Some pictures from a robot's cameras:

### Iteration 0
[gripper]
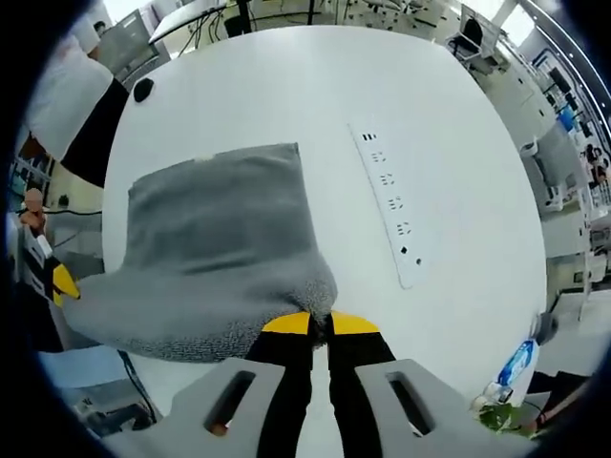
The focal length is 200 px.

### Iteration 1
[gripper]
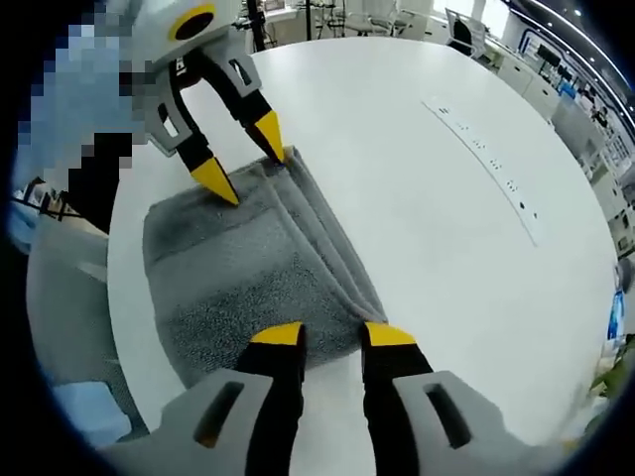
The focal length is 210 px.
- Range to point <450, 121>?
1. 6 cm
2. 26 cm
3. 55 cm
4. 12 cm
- 2. 26 cm
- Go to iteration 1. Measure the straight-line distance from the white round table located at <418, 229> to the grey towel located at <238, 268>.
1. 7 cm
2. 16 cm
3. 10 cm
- 2. 16 cm
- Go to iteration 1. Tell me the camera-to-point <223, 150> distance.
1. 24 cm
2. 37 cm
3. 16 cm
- 1. 24 cm
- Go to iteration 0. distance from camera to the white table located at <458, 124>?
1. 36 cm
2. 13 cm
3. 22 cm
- 1. 36 cm
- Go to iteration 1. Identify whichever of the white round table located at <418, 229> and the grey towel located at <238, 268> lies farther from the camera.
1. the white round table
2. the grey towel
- 1. the white round table
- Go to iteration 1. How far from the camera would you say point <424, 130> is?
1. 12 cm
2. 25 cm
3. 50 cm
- 2. 25 cm
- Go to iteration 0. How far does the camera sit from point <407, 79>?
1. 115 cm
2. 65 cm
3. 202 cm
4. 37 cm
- 4. 37 cm
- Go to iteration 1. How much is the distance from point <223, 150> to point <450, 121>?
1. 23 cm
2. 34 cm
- 2. 34 cm
